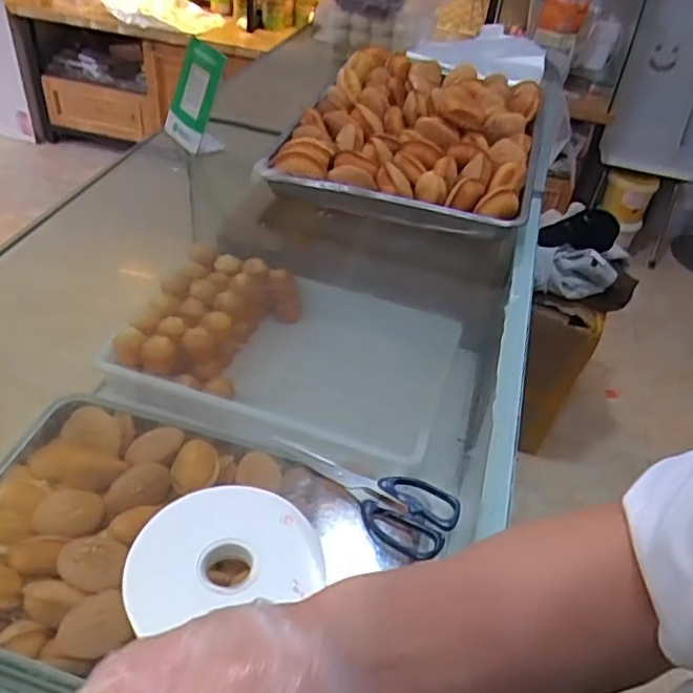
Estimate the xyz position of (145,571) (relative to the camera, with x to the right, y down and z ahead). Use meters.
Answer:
(-0.149, 0.167, 0.479)

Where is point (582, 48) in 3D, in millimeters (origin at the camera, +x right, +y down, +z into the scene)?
(886, -1119, 2431)

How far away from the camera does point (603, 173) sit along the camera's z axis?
2.612 metres

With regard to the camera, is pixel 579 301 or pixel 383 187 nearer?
pixel 383 187

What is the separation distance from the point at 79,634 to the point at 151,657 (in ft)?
1.856

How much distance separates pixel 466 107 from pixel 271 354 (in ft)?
1.828

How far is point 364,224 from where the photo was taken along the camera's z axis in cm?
94.5

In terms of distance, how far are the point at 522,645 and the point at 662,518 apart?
10.0 centimetres

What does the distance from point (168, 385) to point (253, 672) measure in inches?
33.36

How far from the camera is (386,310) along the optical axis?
1266mm

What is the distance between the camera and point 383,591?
0.293 metres

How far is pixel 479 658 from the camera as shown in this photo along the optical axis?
298 mm

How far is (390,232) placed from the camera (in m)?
0.942

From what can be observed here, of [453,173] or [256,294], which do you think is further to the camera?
[256,294]

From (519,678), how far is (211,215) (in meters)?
1.047

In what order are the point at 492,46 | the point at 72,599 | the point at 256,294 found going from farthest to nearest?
the point at 492,46 > the point at 256,294 > the point at 72,599

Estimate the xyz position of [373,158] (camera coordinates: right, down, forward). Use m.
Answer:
(0.039, -0.277, 0.952)

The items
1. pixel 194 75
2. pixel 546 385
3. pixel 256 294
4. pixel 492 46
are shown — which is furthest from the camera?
pixel 546 385

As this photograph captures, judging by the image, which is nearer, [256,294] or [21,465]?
[21,465]

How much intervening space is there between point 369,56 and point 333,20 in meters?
0.441

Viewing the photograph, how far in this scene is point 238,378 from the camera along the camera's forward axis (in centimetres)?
111.2

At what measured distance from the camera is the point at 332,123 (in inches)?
40.89

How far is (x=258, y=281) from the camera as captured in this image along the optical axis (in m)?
1.202
